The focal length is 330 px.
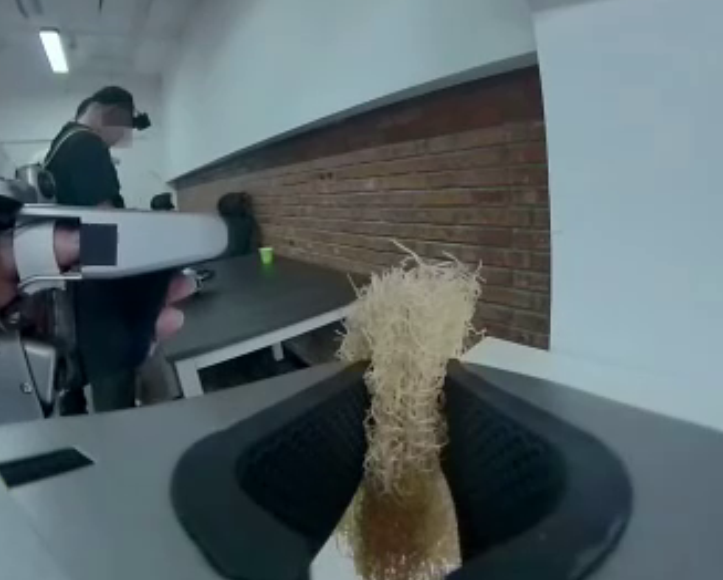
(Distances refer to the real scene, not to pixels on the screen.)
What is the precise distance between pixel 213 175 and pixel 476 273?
9.198ft

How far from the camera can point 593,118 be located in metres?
0.444

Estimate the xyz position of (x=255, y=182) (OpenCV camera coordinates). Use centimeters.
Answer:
(-72.8, -68.8, 213.4)

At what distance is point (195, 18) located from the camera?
93.02 inches

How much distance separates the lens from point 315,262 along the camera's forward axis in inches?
67.84

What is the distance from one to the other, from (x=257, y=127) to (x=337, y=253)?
820 millimetres

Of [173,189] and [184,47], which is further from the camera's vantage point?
[173,189]

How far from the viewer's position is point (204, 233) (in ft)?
0.550

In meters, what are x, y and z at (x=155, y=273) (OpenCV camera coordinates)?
(-0.110, -0.004, 0.171)

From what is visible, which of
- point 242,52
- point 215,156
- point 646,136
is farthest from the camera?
point 215,156

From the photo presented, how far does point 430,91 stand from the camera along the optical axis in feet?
2.771

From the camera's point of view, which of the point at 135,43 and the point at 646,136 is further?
the point at 135,43

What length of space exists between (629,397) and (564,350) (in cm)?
17.7

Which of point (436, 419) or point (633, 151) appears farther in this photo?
point (633, 151)

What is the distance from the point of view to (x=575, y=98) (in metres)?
0.454

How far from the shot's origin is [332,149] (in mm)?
1372

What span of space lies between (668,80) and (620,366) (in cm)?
52.5

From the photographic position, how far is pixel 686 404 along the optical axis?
1.319 ft

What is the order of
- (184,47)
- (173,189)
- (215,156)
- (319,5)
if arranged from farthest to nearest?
(173,189), (184,47), (215,156), (319,5)

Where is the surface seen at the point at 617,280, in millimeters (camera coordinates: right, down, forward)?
(456, 7, 507)

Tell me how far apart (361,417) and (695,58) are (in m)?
0.653

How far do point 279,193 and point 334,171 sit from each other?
1.937 feet

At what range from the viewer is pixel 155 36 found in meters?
2.848
